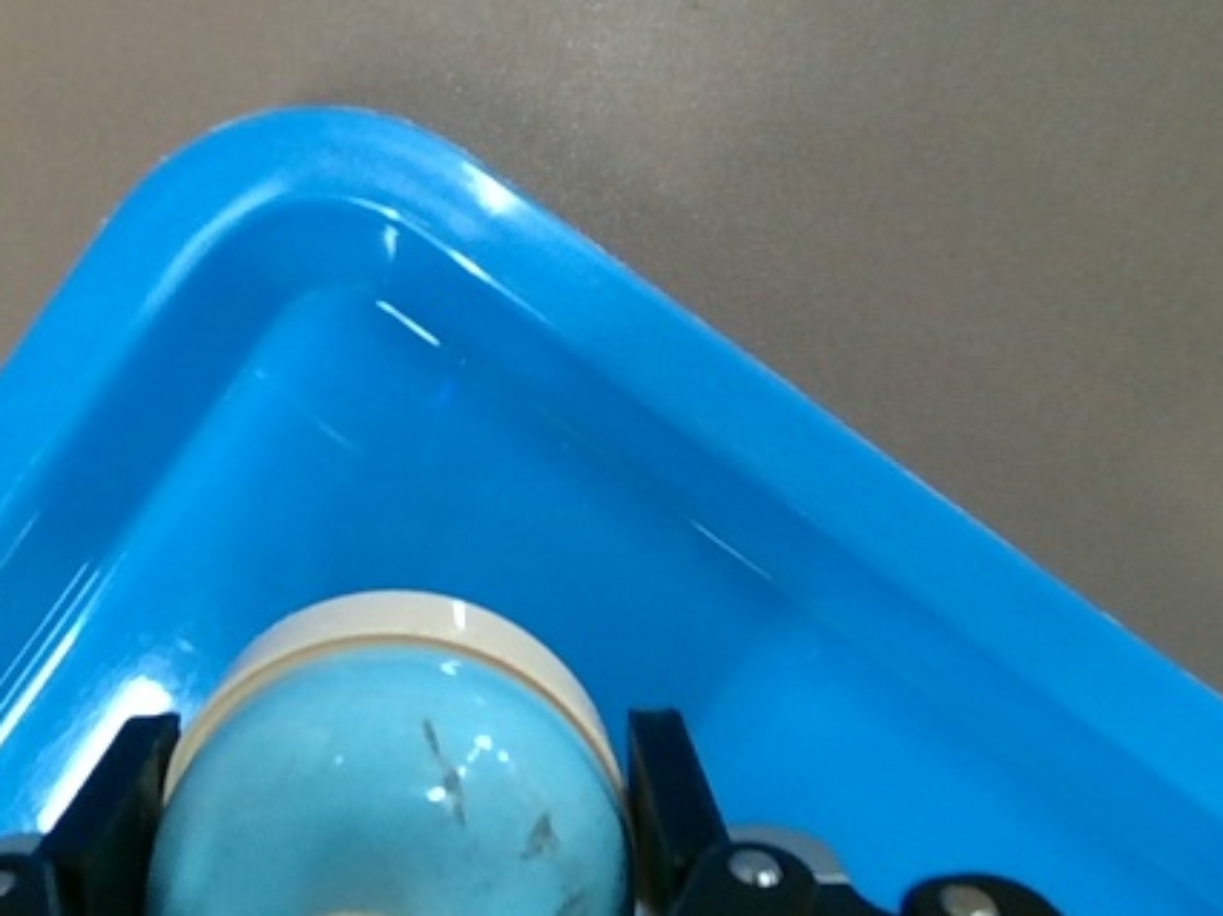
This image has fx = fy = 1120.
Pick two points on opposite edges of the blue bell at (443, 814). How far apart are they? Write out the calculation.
Physical span ≈ 5.5 cm
Edge pixels: (162, 814), (627, 814)
Span in the image = 627 - 162 = 465 px
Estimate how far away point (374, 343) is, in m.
0.190
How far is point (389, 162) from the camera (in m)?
0.162
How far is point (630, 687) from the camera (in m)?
0.190
